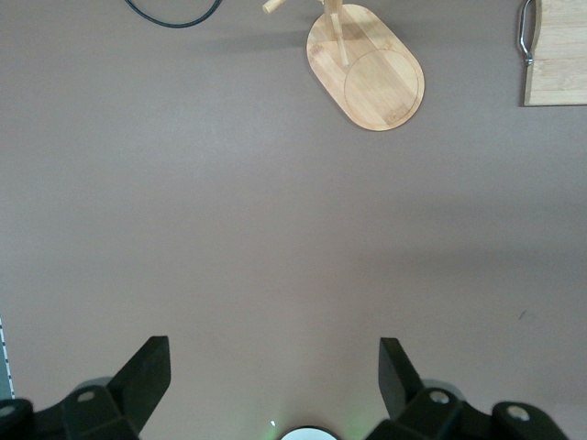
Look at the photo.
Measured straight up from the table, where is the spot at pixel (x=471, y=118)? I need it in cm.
It's 0.0 cm up.
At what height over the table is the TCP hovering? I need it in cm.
The tips are 48.0 cm up.
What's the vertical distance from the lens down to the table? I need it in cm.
The camera is at 63.0 cm.
